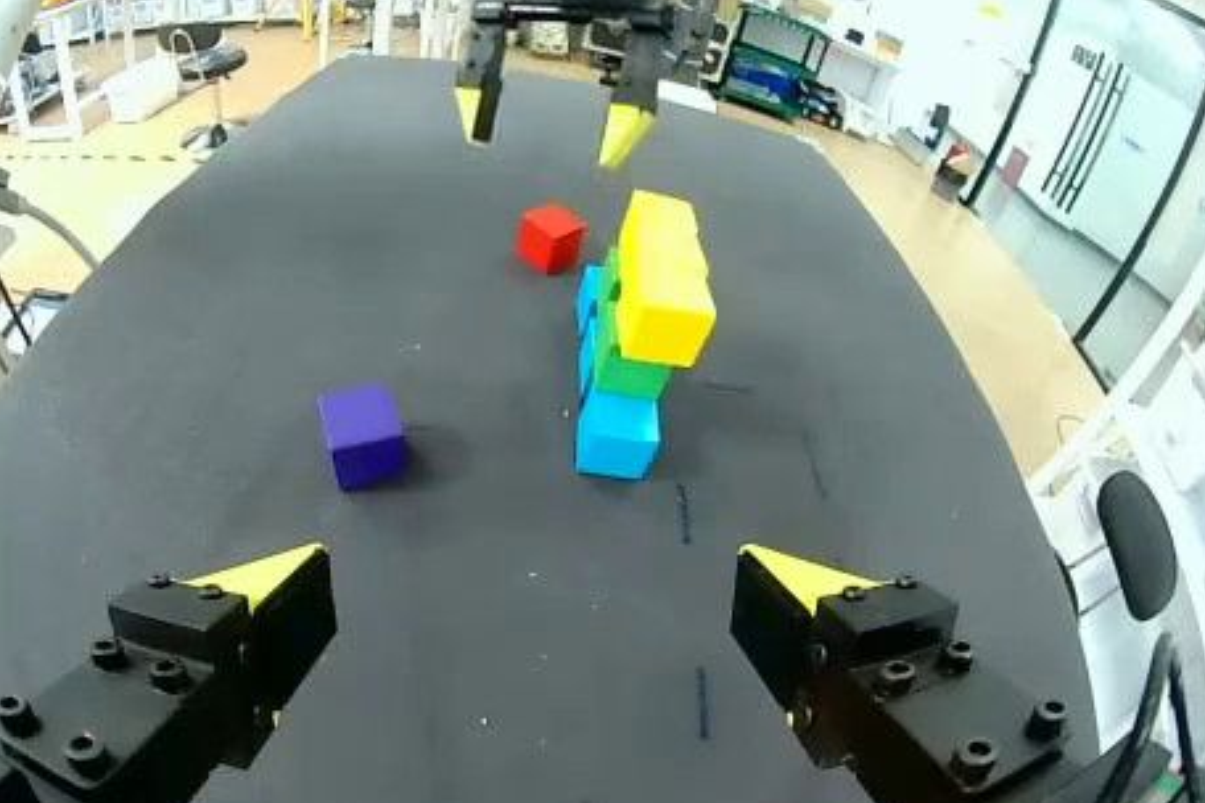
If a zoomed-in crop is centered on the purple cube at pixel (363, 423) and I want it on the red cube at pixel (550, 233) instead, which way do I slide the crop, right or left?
right
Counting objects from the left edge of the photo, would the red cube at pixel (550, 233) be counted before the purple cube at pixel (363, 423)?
no
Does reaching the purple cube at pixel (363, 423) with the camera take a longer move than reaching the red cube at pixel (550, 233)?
no
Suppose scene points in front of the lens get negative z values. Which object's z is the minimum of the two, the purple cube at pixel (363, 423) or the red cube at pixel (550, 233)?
the red cube
